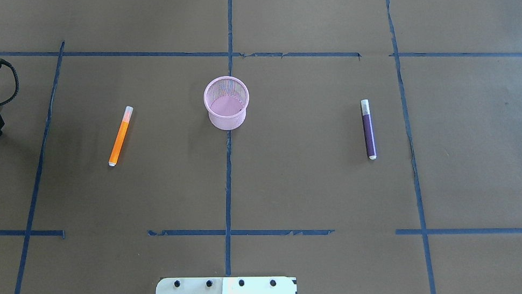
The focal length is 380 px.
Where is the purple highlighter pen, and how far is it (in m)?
(369, 135), 0.824 m
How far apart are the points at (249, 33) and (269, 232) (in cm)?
45.9
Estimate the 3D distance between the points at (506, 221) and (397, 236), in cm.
22.7
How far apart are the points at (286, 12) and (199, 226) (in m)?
0.543
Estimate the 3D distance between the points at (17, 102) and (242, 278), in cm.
62.2
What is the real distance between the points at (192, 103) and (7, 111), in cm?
41.2
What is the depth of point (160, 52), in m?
0.900
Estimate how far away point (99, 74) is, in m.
0.884
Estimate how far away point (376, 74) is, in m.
0.887
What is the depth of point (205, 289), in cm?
70.7
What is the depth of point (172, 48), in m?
0.901
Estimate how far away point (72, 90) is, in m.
0.859
